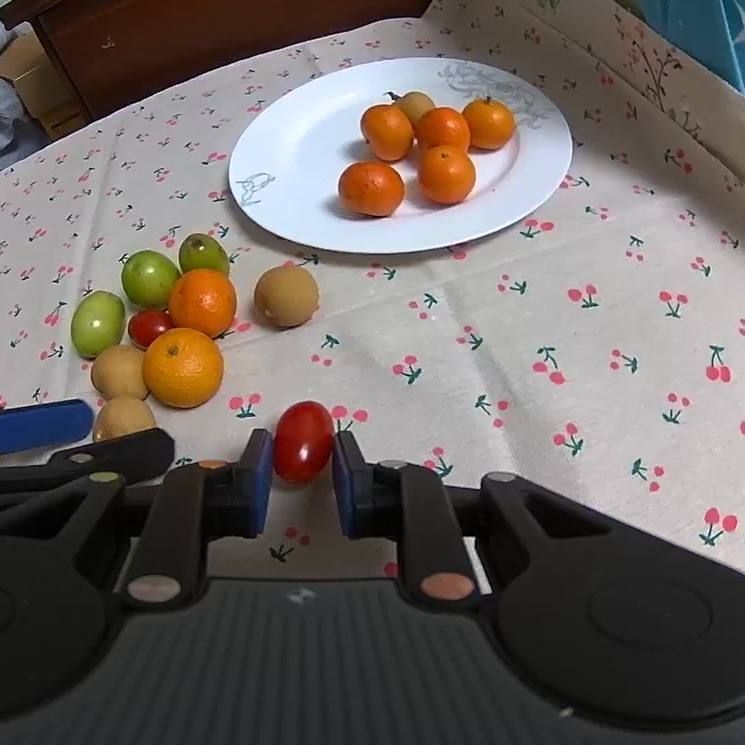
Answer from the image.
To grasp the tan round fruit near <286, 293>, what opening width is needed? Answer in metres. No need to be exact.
0.03m.

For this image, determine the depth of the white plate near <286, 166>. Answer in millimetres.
291mm.

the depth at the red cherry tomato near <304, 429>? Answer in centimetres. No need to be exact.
15cm.

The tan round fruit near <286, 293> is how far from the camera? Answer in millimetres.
209mm.

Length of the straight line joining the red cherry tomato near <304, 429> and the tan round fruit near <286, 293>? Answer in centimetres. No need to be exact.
8cm.

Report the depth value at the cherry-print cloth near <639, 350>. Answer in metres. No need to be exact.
0.17m.

